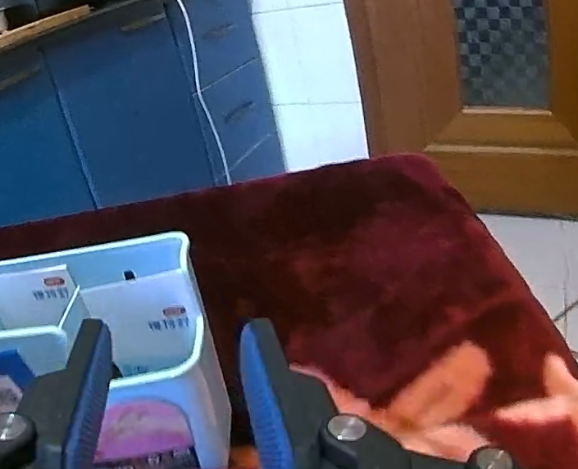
> what is distance of the caddy at (41, 343) to the camera
Give it in mm.
185 mm
> How far off is the spot at (64, 189) from whoever took this picture (mm)?
853 mm
> Tell me how far into the scene the spot at (526, 52) sits, measured from the camera. Give it in mm.
1152 mm
